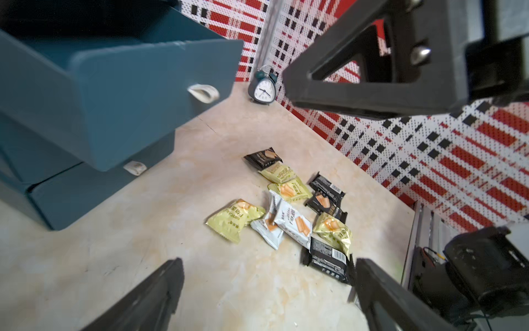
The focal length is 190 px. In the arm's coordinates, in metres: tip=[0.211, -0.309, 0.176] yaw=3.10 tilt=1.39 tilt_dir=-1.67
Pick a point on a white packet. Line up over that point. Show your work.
White packet: at (289, 219)
Going straight down, the gripper lands: below the image
Offset right in the image ≈ 0.085 m
Offset up in the image ≈ 0.141 m
Image right, in the arm's axes = (cos(yaw), sin(yaw)) = (cos(3.10), sin(3.10)) = (-0.999, 0.042)
Image up, in the arm's axes = (-sin(yaw), cos(yaw)) = (-0.042, -0.999)
Move = offset right × image right + offset up × image up = 0.085 × (-0.999, 0.042) + 0.141 × (-0.042, -0.999) = (-0.091, -0.137) m
Goal = tip + move = (0.211, -0.309) + (-0.091, -0.137) = (0.120, -0.446) m
Length of the move = √((-0.091)² + (-0.137)²) = 0.164 m
Lined up already (within 0.02 m)? 0.164 ≥ 0.02, so no
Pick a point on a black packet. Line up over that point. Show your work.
Black packet: at (320, 183)
Going straight down, the gripper lands: below the image
Offset right in the image ≈ 0.182 m
Offset up in the image ≈ 0.269 m
Image right, in the arm's axes = (cos(yaw), sin(yaw)) = (cos(3.10), sin(3.10)) = (-0.999, 0.042)
Image up, in the arm's axes = (-sin(yaw), cos(yaw)) = (-0.042, -0.999)
Move = offset right × image right + offset up × image up = 0.182 × (-0.999, 0.042) + 0.269 × (-0.042, -0.999) = (-0.193, -0.261) m
Goal = tip + move = (0.211, -0.309) + (-0.193, -0.261) = (0.018, -0.570) m
Length of the move = √((-0.193)² + (-0.261)²) = 0.325 m
Lined up already (within 0.02 m)? 0.325 ≥ 0.02, so no
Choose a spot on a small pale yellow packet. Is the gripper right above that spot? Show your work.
Small pale yellow packet: at (335, 232)
Going straight down, the gripper lands: below the image
Offset right in the image ≈ 0.179 m
Offset up in the image ≈ 0.147 m
Image right, in the arm's axes = (cos(yaw), sin(yaw)) = (cos(3.10), sin(3.10)) = (-0.999, 0.042)
Image up, in the arm's axes = (-sin(yaw), cos(yaw)) = (-0.042, -0.999)
Move = offset right × image right + offset up × image up = 0.179 × (-0.999, 0.042) + 0.147 × (-0.042, -0.999) = (-0.185, -0.139) m
Goal = tip + move = (0.211, -0.309) + (-0.185, -0.139) = (0.026, -0.448) m
Length of the move = √((-0.185)² + (-0.139)²) = 0.231 m
Lined up (within 0.02 m)? 0.231 ≥ 0.02, so no
